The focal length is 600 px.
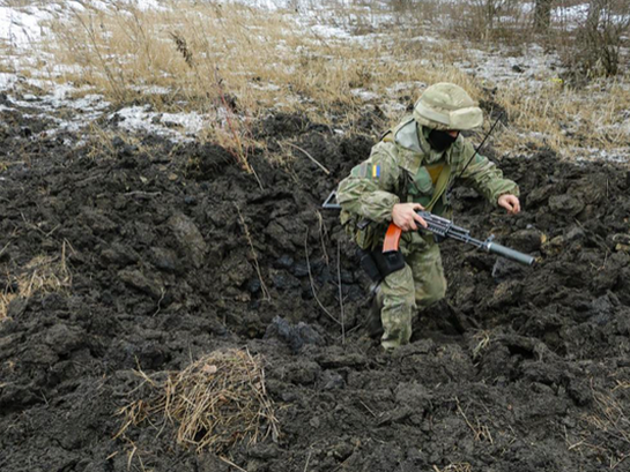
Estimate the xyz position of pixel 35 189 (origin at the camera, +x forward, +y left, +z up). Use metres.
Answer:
(4.34, 2.02, 0.33)

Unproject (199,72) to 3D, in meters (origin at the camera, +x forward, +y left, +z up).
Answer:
(7.06, 1.36, 1.93)

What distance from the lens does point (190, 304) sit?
12.4 feet

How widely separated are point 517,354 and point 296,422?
124cm

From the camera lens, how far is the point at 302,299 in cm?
431

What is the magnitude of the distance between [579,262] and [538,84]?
13.3ft

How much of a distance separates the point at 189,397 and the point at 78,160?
123 inches

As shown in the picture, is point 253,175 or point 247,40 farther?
point 247,40

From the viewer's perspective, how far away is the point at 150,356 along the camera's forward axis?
271 cm

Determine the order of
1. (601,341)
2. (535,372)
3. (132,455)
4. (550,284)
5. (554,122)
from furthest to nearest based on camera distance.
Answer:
1. (554,122)
2. (550,284)
3. (601,341)
4. (535,372)
5. (132,455)

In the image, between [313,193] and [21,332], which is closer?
[21,332]

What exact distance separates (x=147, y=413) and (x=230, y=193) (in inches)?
99.6

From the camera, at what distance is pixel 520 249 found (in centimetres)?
423

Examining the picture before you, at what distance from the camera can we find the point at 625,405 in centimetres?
240

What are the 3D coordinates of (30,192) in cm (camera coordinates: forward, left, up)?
(423, 200, 31)

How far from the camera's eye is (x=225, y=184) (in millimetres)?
4751

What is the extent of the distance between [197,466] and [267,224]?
102 inches

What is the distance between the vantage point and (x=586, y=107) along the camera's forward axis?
649 cm

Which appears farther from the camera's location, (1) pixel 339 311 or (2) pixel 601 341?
(1) pixel 339 311

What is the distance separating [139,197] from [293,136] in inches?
65.9

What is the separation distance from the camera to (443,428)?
2.24 metres

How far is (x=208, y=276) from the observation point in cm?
413

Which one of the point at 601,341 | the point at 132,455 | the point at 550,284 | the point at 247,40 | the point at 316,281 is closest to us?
the point at 132,455
